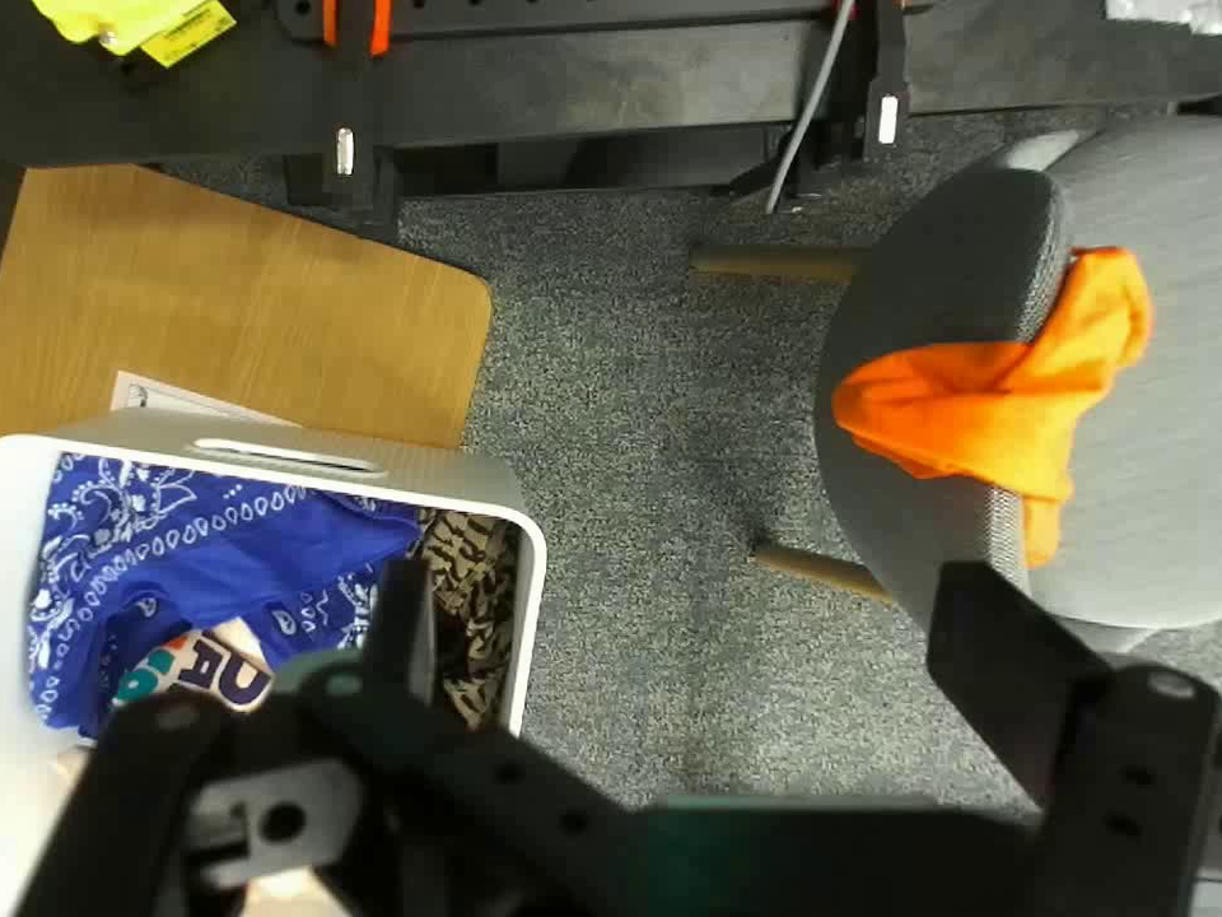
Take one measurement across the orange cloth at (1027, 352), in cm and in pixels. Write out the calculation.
True size ≈ 14.3 cm
Edge pixels: (942, 475), (1101, 248)
Size in pixels = √((1101 - 942)² + (475 - 248)²) = 277 px
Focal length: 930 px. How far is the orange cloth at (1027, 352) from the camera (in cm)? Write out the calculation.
Depth = focal length · true size / size in pixels = 930 · 14.3 / 277 = 48.0 cm
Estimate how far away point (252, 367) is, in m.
0.618
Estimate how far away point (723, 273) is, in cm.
124.7
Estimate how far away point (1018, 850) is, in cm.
8.4
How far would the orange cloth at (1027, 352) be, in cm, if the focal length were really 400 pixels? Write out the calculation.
Depth = focal length · true size / size in pixels = 400 · 14.3 / 277 = 20.6 cm
